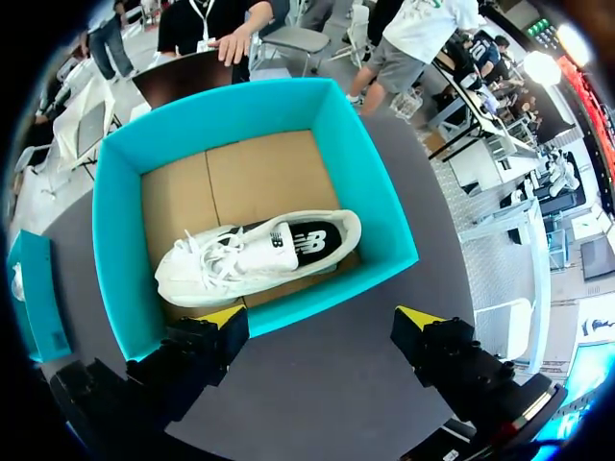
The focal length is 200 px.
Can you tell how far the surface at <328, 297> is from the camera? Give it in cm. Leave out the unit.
20.0
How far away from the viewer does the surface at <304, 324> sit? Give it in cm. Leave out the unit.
30.8
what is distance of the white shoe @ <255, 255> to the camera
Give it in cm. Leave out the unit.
21.1
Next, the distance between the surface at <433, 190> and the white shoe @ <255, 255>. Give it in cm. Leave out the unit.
46.4
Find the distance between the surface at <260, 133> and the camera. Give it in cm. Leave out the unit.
32.9
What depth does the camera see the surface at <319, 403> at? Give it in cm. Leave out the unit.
28.4
